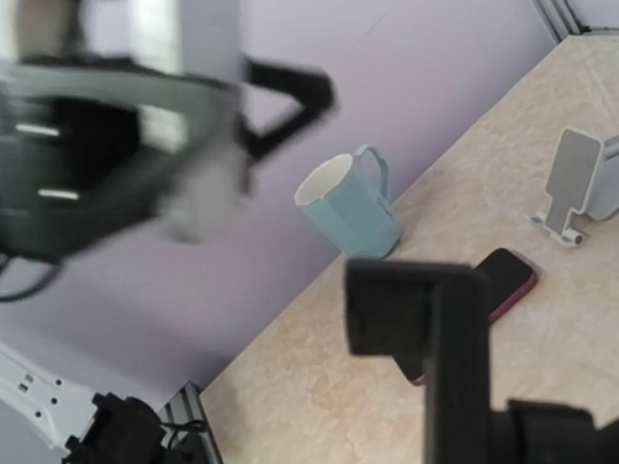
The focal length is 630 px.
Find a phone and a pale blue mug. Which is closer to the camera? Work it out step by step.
Phone: pixel (511, 277), depth: about 54.9 cm
Pale blue mug: pixel (349, 206), depth: about 66.7 cm
Compare the depths: 54.9 < 66.7
Closer: phone
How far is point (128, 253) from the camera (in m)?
0.727
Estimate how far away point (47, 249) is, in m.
0.206
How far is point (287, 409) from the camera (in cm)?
63.8
